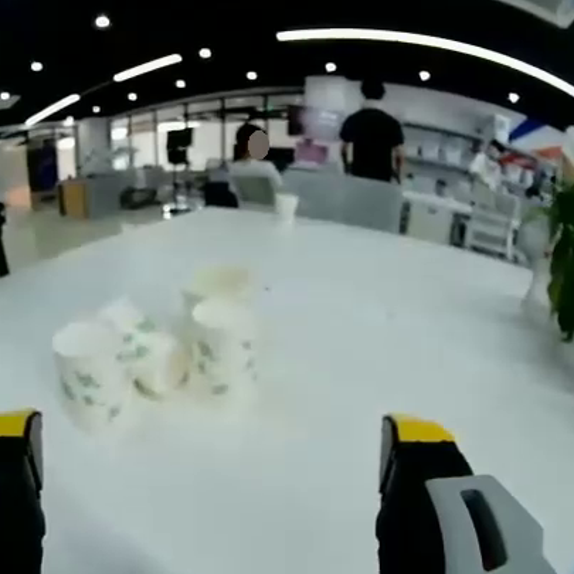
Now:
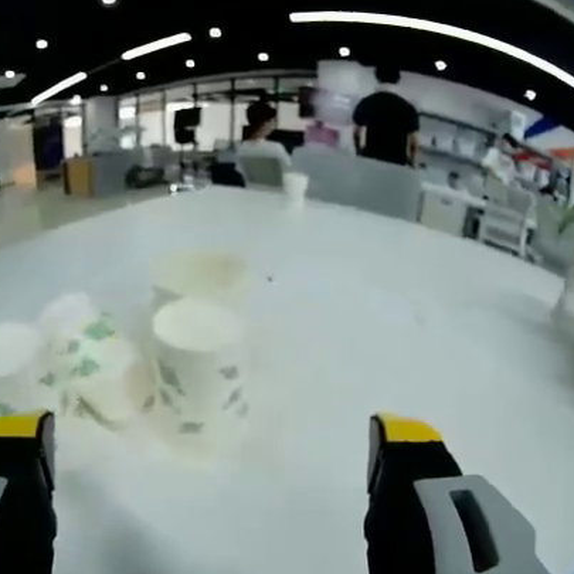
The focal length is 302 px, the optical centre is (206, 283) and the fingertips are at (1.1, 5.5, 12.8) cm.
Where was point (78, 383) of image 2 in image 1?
[134, 365]
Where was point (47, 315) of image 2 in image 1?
[102, 316]
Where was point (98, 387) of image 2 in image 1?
[149, 367]
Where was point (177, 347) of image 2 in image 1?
[214, 328]
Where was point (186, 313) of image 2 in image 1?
[215, 308]
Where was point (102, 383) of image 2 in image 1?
[152, 364]
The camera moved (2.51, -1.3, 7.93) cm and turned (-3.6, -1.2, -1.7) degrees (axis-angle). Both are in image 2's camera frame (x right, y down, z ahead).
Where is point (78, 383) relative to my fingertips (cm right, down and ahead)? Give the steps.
Same point in image 1: (134, 365)
Lens distortion: too large to triangulate
Estimated depth: about 18.0 cm
Right of the camera: about -8.5 cm
Down from the camera: about 6.7 cm
From the fingertips = (right, down, depth) - fingertips = (-8.5, 6.7, 18.0) - (1.1, 5.5, 12.8) = (-9.6, 1.2, 5.2) cm
Between the fingers? no
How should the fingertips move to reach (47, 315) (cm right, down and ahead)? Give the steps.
Same point in image 1: (102, 316)
Lens distortion: too large to triangulate
Estimated depth: about 21.0 cm
Right of the camera: about -12.3 cm
Down from the camera: about 2.5 cm
From the fingertips = (right, down, depth) - fingertips = (-12.3, 2.5, 21.0) - (1.1, 5.5, 12.8) = (-13.4, -3.0, 8.2) cm
Between the fingers? no
